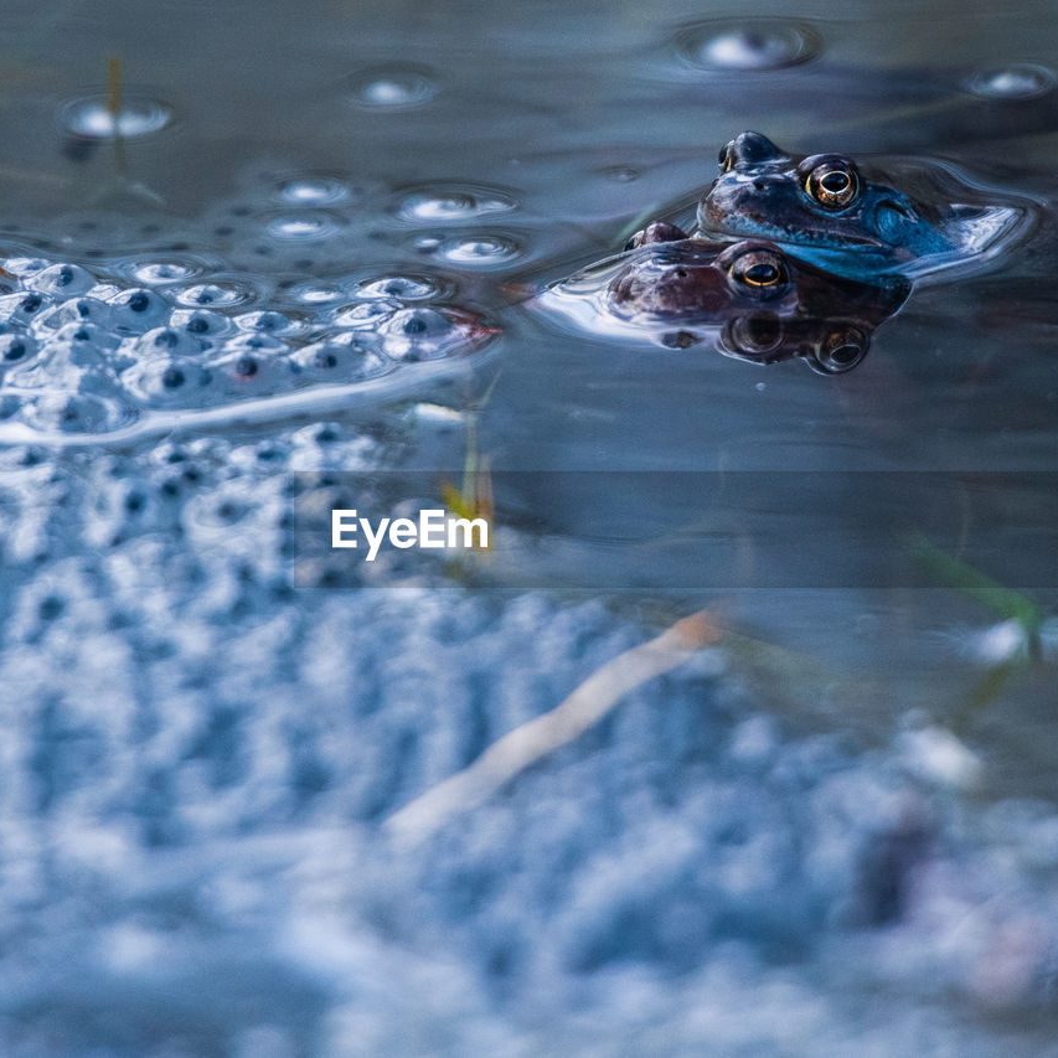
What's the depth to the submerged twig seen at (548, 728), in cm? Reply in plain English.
Relative to the camera, the submerged twig seen at (548, 728) sits at a depth of 18.8 cm.
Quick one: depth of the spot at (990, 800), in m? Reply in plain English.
The spot at (990, 800) is at a depth of 0.182 m.
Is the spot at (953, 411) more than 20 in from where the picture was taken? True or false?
False
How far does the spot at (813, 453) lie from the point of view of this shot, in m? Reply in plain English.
The range from the camera to the spot at (813, 453) is 0.218 m.
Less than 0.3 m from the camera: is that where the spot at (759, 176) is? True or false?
True
